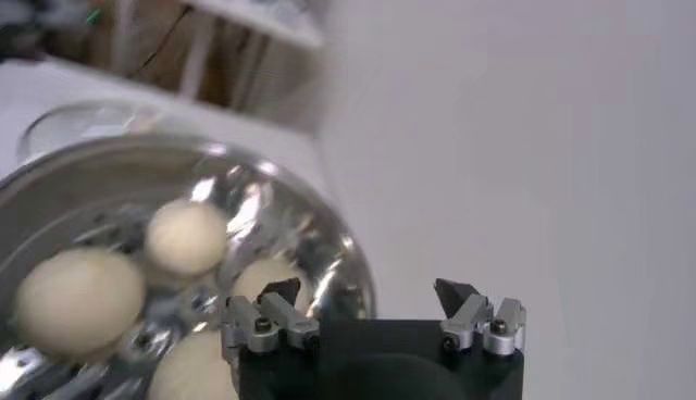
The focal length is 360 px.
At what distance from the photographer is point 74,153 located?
0.29 meters

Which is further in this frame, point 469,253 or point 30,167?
point 469,253

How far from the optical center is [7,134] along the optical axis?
1.734 ft

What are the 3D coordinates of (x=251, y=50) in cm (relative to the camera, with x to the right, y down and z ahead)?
(-44.6, -68.3, 159.6)

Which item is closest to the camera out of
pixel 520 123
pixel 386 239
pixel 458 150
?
pixel 520 123

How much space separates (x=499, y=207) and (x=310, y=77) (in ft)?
2.53

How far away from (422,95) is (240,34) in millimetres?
1305

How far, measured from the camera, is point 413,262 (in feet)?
1.82

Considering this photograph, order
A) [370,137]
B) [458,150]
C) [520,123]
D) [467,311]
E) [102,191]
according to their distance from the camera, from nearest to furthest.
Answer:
1. [467,311]
2. [102,191]
3. [520,123]
4. [458,150]
5. [370,137]

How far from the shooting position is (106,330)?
25.3 centimetres

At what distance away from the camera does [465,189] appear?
0.49 m

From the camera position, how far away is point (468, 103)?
51.8 cm

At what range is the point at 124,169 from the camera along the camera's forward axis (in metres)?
0.34

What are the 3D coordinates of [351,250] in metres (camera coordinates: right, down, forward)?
(0.000, 0.047, 0.364)

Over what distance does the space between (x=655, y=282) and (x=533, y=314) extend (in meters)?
0.12

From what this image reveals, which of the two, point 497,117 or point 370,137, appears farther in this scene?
point 370,137

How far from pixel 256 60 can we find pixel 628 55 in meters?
1.52

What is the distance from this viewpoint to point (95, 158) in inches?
11.97

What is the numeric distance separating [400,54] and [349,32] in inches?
10.46

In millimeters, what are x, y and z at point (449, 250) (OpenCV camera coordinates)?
(135, 64, 498)

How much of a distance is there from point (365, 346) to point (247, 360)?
47mm

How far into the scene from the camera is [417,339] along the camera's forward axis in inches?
6.05

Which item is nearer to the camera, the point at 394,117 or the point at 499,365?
the point at 499,365
